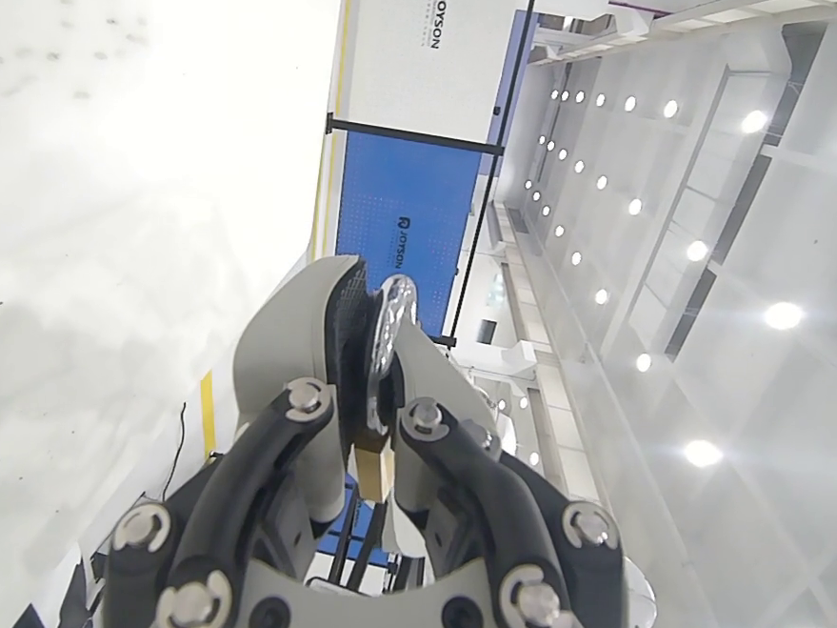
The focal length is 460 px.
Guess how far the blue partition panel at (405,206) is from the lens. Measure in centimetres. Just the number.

320.1

